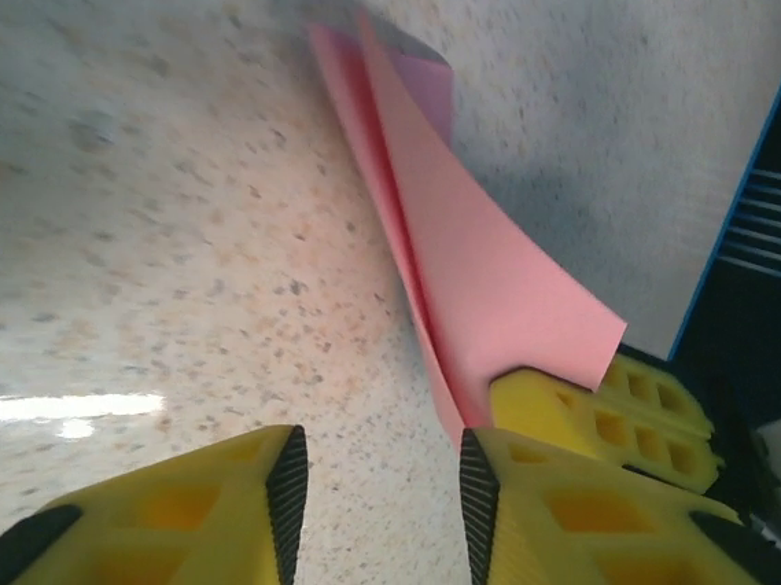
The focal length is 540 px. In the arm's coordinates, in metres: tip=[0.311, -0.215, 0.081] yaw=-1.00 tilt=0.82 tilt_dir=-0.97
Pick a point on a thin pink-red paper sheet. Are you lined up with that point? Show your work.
Thin pink-red paper sheet: pixel (496, 308)
Spot straight below the gripper: (184, 308)
Offset right in the picture ≈ 0.061 m
Offset up in the picture ≈ -0.005 m
Picture right, in the arm's axes = (cos(yaw), sin(yaw)) = (cos(-1.00), sin(-1.00)) = (0.540, -0.841)
Picture up, in the arm's axes = (-sin(yaw), cos(yaw)) = (0.841, 0.540)
Move = offset right · picture right + offset up · picture up = 0.061 · (0.540, -0.841) + (-0.005) · (0.841, 0.540) = (0.029, -0.054) m
New position = tip + move = (0.311, -0.215) + (0.029, -0.054) = (0.340, -0.269) m
Distance to move = √(0.029² + (-0.054)²) = 0.061 m
Lined up (within 0.02 m)? 0.061 ≥ 0.02, so no
